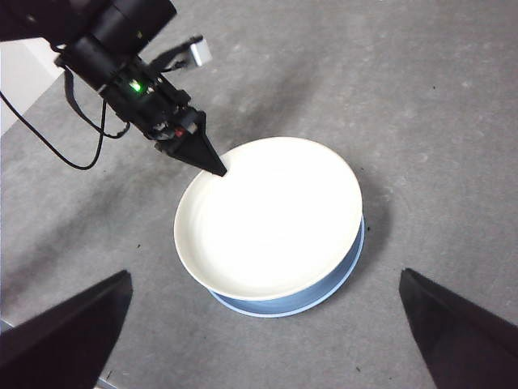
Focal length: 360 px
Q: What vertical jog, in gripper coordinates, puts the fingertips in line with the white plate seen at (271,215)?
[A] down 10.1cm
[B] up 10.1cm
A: A
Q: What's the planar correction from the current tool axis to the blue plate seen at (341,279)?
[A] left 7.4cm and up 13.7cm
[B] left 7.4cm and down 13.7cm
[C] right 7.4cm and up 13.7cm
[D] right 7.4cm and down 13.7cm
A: D
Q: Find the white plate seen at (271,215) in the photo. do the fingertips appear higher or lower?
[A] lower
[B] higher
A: A
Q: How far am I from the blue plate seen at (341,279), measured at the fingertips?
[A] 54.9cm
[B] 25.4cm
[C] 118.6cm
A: B
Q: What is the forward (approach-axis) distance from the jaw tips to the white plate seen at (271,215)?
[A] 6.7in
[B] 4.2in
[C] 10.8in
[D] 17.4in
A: C
